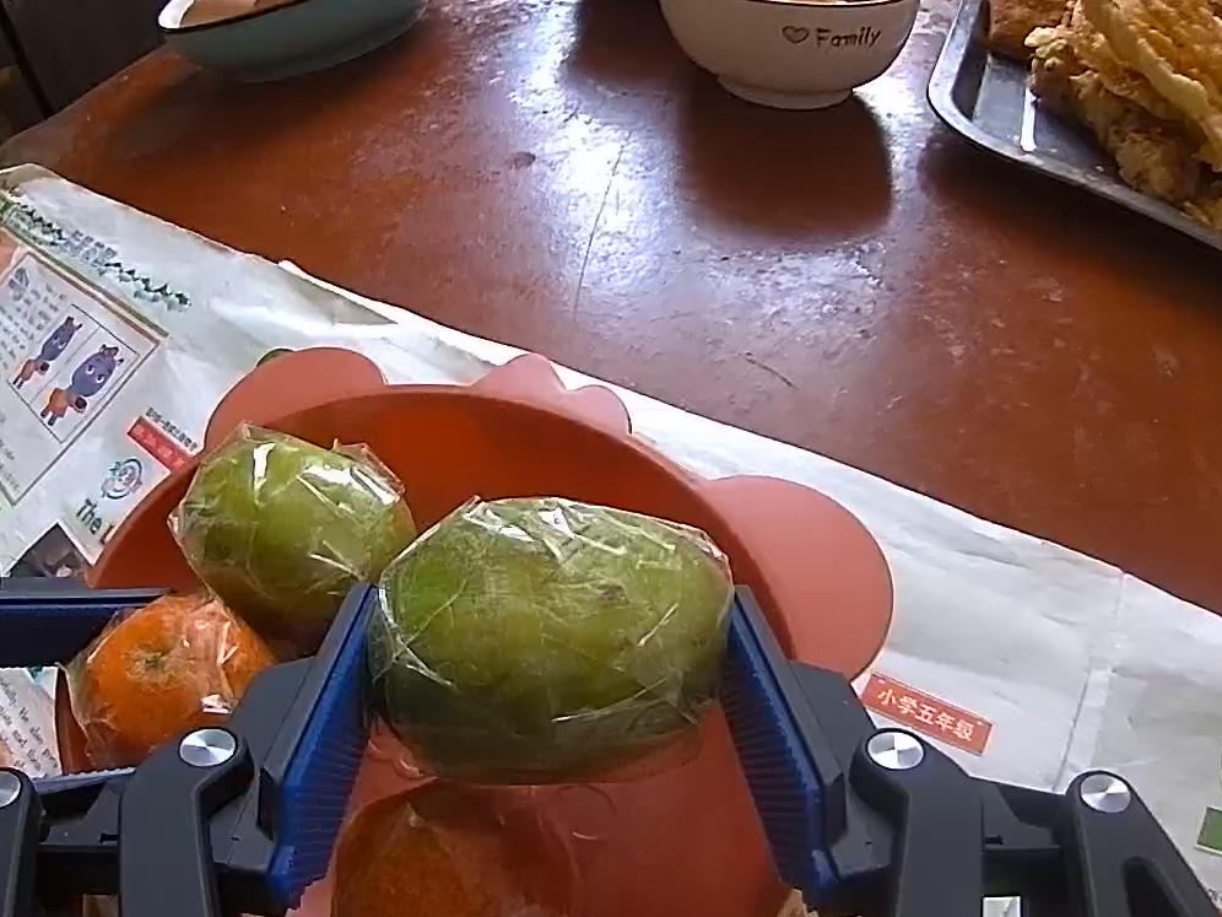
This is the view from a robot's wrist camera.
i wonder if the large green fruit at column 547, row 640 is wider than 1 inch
yes
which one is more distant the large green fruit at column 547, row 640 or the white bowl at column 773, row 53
the white bowl
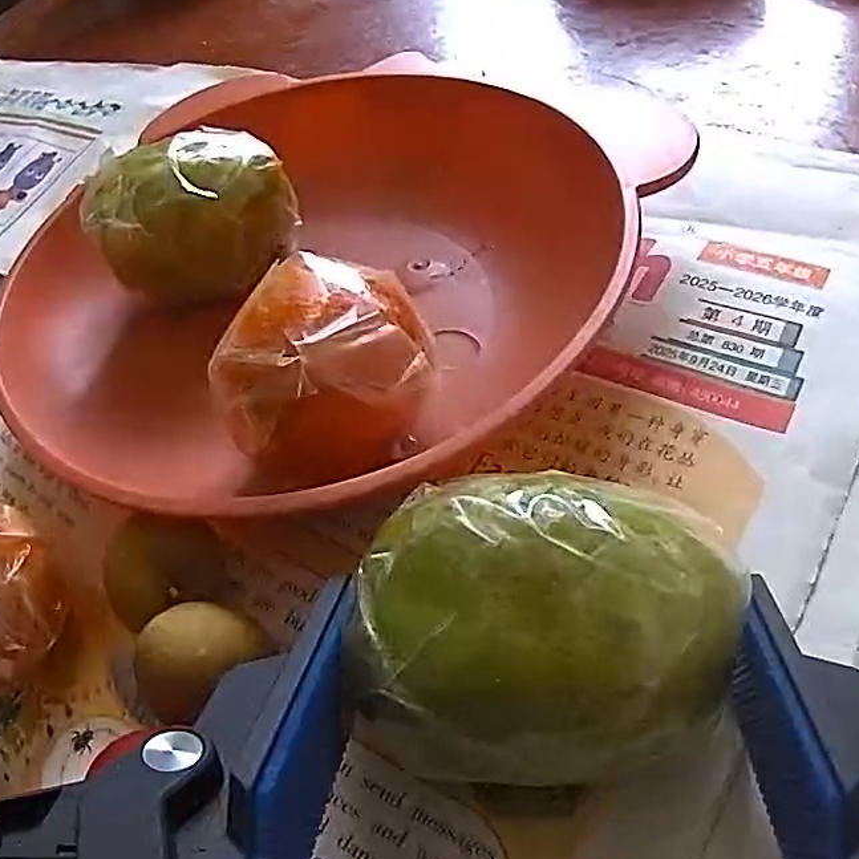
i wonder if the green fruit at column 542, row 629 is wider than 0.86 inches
yes
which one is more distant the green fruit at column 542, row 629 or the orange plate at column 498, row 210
the orange plate
